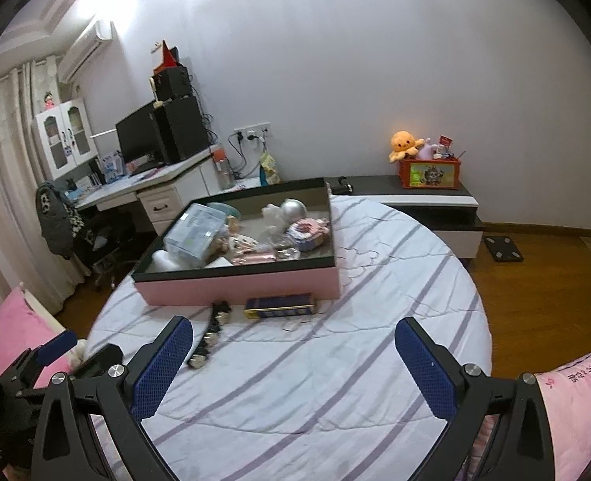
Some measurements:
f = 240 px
Distance, the spot at pixel (276, 185) to the pink tray at (237, 283)?
A) 23.4 cm
B) 38.6 cm
C) 63.6 cm
D) 14.2 cm
Answer: A)
Quick one: how much further out is the spot at pixel (276, 185) than the pink tray at (237, 283)?
A) 17.9 cm
B) 27.9 cm
Answer: A)
Tell me which of the spot at pixel (331, 145) and the spot at pixel (280, 373) is more distant from the lens.
A) the spot at pixel (280, 373)
B) the spot at pixel (331, 145)
Answer: B)
